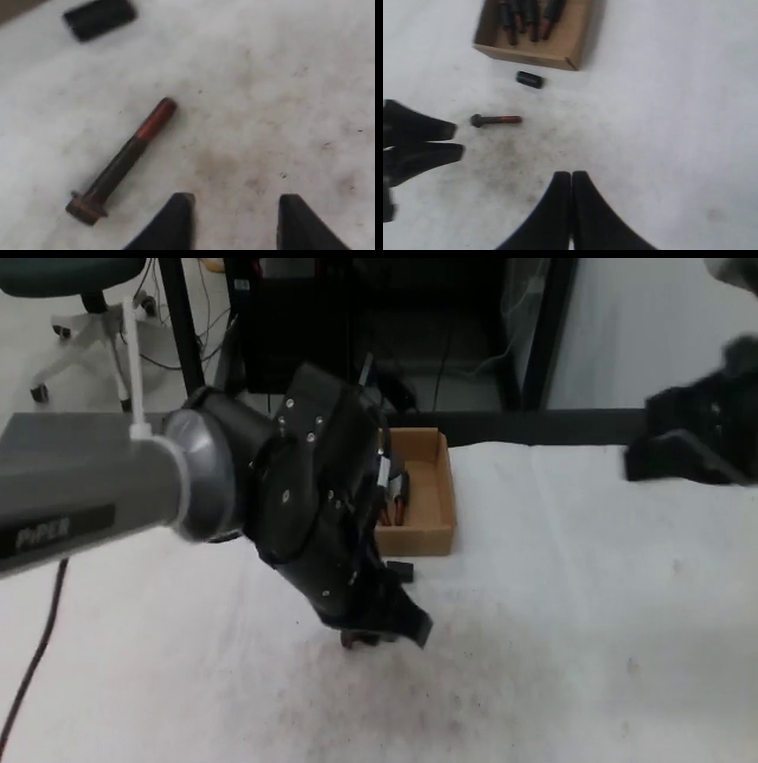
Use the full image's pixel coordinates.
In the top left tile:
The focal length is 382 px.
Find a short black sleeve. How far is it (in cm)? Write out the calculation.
Pixel: (100, 15)
Edges: (70, 29), (131, 1)
Apparent span = sqrt((131 - 70)^2 + (29 - 1)^2) = 67 px
Actual span ≈ 3.5 cm
Depth = focal length * actual span / apparent span = 382 * 3.5 / 67 = 20.0 cm
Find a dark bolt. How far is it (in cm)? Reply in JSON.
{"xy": [123, 163], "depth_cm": 19.3}
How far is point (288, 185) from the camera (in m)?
0.218
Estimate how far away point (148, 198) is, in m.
0.201
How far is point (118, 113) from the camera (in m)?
0.209
